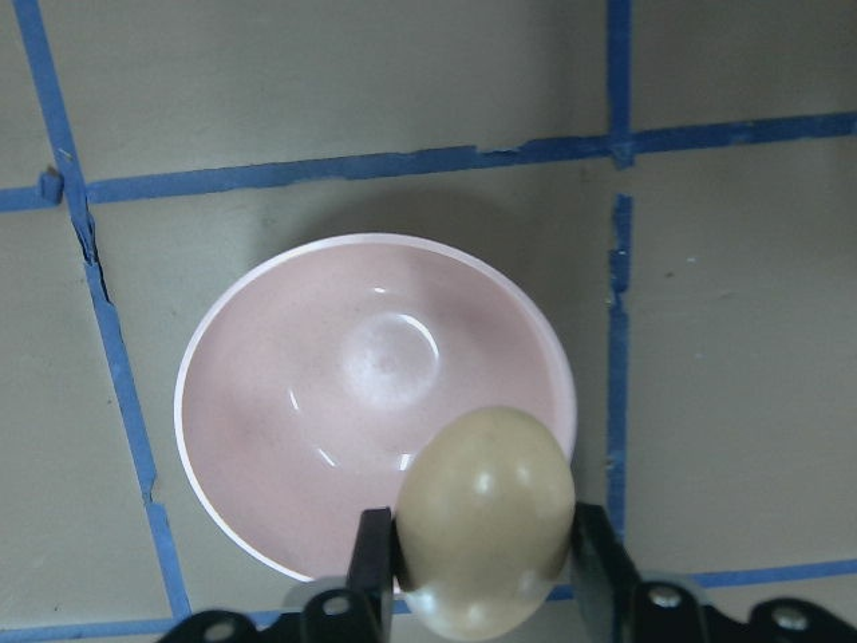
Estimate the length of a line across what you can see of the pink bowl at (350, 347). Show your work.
Actual span ≈ 14.5 cm
Opposite edges: (189, 476), (531, 301)
Apparent span = √((531 - 189)² + (476 - 301)²) = 384 px
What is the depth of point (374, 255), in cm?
23.7
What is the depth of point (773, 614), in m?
0.105
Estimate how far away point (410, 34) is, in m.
0.254
